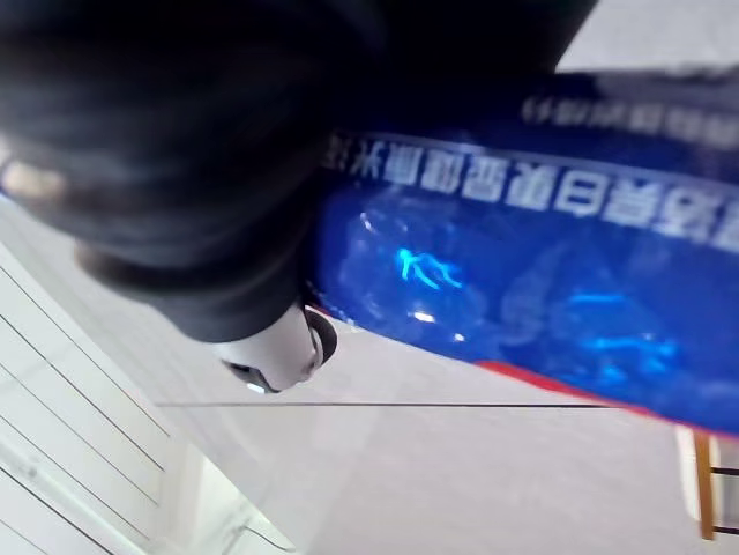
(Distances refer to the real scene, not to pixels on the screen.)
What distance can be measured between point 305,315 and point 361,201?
0.039 m

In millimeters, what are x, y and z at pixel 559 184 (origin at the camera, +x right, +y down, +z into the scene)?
(33, -18, 58)

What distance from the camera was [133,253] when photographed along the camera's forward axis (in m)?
0.064

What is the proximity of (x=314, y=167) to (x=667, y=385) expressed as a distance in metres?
0.073

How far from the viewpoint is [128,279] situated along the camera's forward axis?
70 mm

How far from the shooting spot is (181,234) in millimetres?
60

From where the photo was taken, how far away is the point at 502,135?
0.060m

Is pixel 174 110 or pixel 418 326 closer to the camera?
pixel 174 110

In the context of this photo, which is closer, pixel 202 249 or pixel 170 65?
pixel 170 65

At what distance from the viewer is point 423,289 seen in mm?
70

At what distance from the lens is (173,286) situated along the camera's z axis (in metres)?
0.070

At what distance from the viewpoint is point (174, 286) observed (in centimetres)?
7.0

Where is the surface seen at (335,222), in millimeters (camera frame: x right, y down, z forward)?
(-5, -15, 77)

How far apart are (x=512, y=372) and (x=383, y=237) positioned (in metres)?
0.037

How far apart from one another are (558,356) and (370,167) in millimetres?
50

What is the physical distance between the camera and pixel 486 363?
71 millimetres

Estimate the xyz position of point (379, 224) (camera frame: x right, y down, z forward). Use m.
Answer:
(0.004, -0.013, 0.071)

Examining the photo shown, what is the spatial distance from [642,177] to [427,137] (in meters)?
0.035

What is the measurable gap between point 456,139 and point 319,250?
3.7 cm

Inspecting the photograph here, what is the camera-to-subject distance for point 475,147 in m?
0.062

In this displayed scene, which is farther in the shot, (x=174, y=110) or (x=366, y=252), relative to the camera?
(x=366, y=252)
